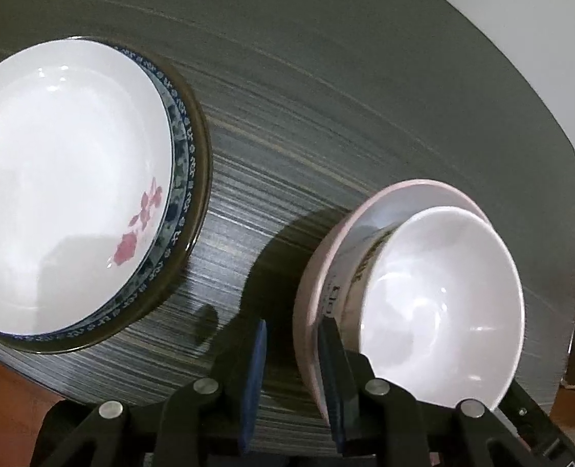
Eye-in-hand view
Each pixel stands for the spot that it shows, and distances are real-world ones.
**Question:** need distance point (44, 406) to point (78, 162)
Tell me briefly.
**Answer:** roughly 15.7 cm

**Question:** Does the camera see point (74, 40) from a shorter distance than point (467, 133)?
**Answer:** Yes

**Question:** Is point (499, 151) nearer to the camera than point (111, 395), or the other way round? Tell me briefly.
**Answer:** Point (111, 395) is nearer the lens.

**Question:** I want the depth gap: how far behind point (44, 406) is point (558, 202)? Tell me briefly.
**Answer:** About 23.2 cm further away.

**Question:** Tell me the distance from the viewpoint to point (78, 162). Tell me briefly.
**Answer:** Roughly 14.9 cm.

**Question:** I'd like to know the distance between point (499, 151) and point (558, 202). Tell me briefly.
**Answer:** The distance is about 19.9 cm.

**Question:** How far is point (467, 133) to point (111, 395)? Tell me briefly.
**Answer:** Just about 38.7 cm.

